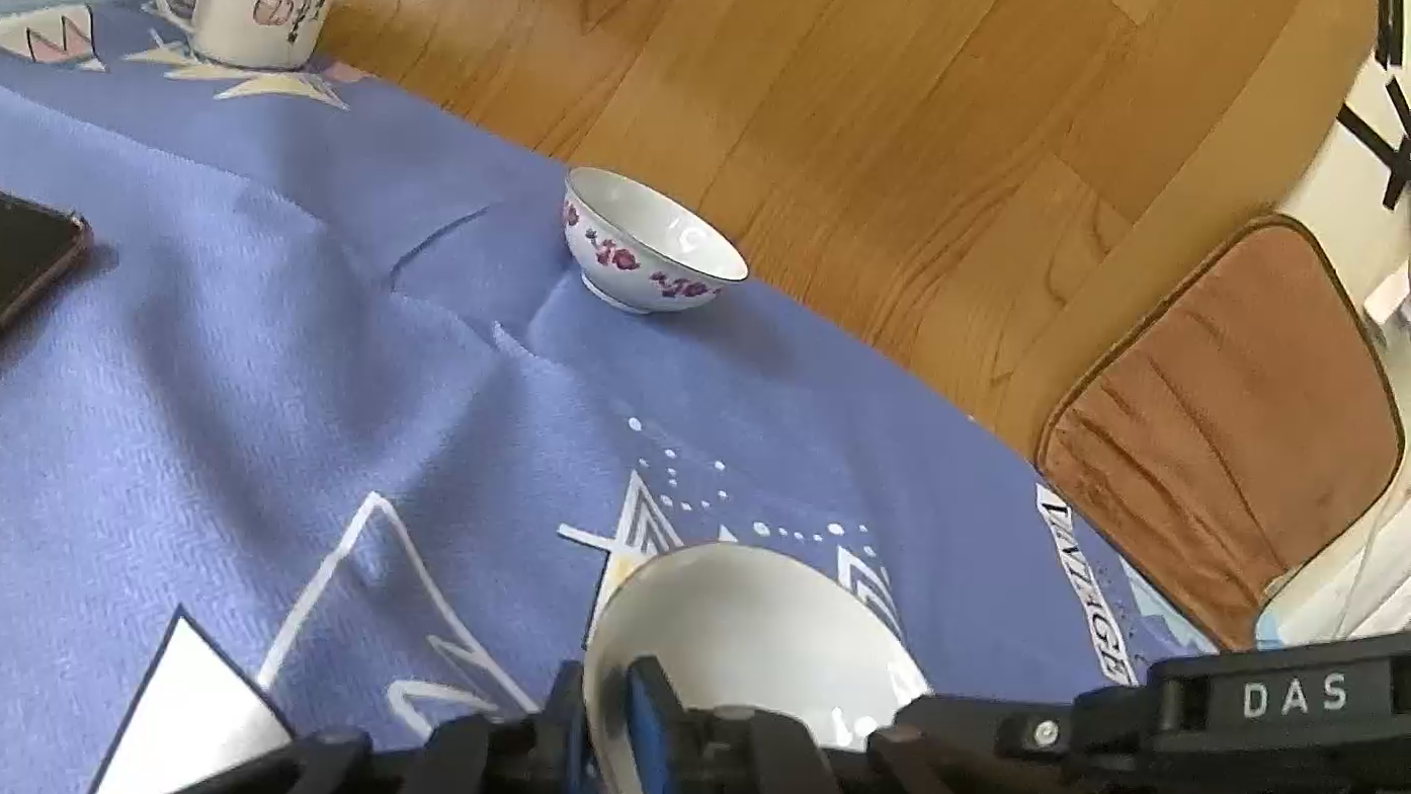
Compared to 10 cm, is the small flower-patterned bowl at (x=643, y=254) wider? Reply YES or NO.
NO
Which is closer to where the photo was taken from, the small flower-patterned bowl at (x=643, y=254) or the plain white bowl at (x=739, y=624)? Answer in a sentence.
Of the small flower-patterned bowl at (x=643, y=254) and the plain white bowl at (x=739, y=624), nearest the camera position is the plain white bowl.
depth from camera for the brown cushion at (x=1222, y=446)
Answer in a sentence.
Looking through the camera, the brown cushion at (x=1222, y=446) is about 48.5 cm away.
